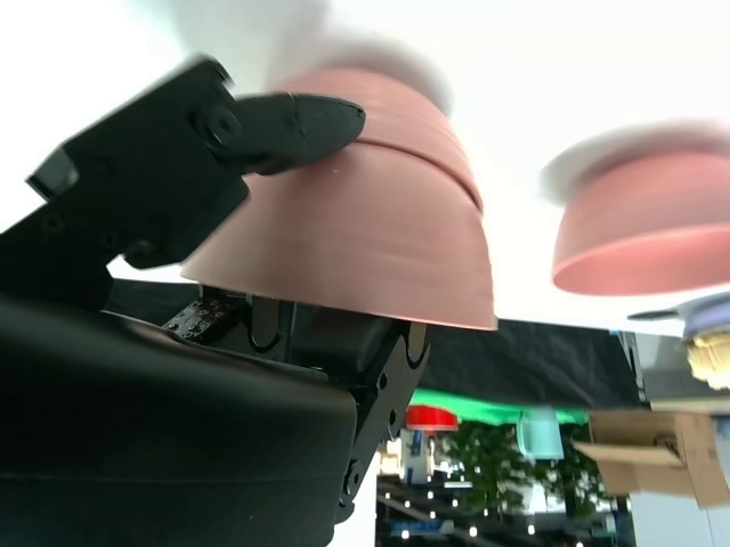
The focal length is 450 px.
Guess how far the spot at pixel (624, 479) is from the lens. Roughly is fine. 190 centimetres
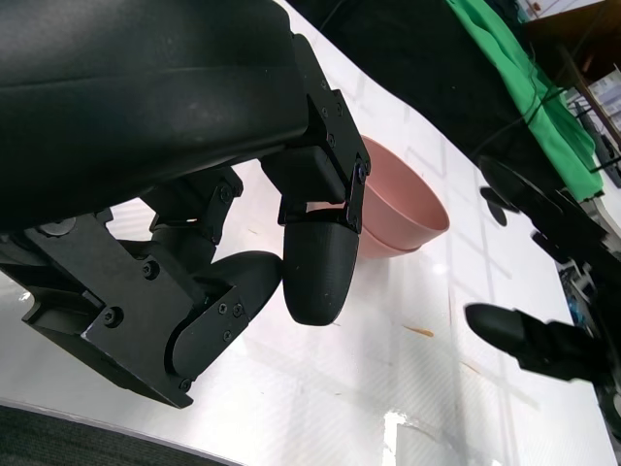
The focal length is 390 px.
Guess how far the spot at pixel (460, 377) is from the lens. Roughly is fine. 39 centimetres
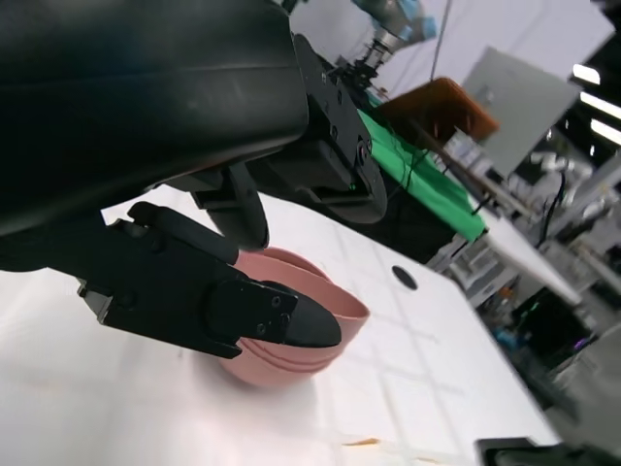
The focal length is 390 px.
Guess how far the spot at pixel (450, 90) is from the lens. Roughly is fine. 100 centimetres
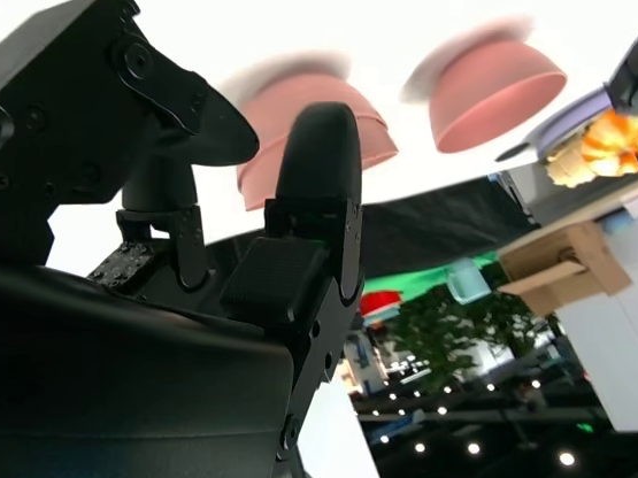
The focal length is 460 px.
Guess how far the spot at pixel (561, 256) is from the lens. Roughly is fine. 206 centimetres
